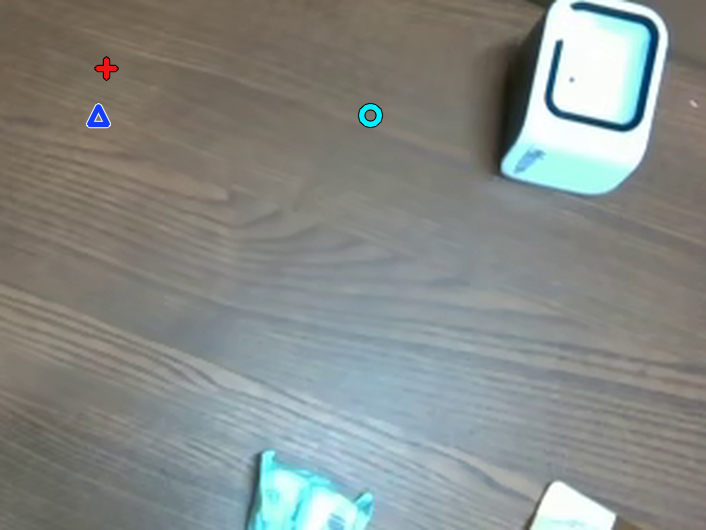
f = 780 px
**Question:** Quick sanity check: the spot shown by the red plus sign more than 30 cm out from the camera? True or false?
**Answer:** True

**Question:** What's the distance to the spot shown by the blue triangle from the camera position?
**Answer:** 55.3 cm

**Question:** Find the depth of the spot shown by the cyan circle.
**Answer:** 60.4 cm

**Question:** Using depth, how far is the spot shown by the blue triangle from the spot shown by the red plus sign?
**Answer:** 4.1 cm

